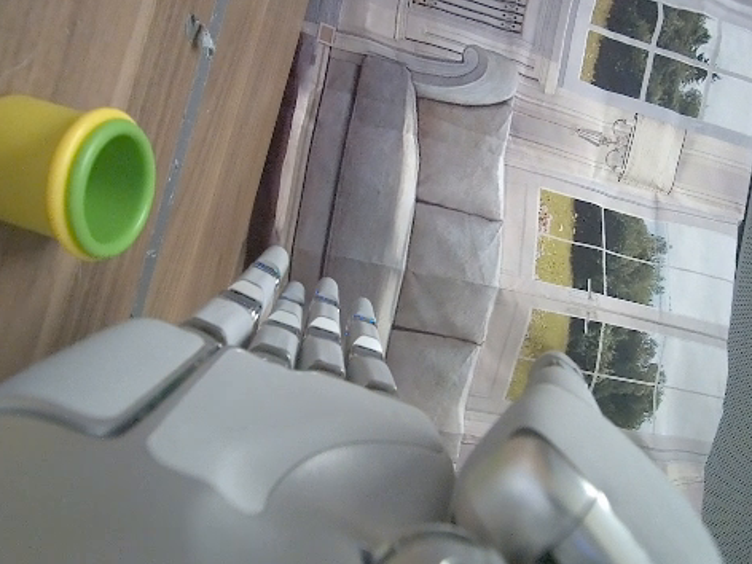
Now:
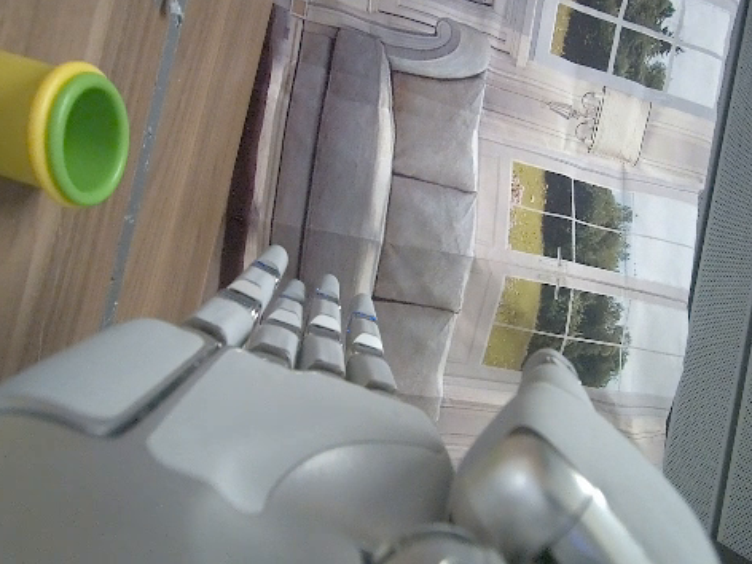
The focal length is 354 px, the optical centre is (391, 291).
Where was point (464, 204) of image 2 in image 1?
[489, 233]
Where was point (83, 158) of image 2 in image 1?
[105, 206]
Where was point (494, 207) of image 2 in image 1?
[521, 236]
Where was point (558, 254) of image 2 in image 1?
[588, 286]
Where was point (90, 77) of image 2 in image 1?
[117, 124]
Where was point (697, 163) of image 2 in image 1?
[735, 193]
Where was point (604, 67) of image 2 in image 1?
[636, 94]
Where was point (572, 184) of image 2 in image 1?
[602, 212]
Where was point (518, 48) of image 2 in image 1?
[547, 75]
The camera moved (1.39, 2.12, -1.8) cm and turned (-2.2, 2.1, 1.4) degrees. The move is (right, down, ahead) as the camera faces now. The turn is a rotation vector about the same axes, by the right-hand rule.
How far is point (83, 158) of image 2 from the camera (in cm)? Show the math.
In image 1: (105, 206)
Lens distortion: small, but non-square pixels can throw off triangulation
Estimated depth: about 17.4 cm
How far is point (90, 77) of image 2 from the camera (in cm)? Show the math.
In image 1: (117, 124)
Lens distortion: small, but non-square pixels can throw off triangulation
Estimated depth: about 15.6 cm
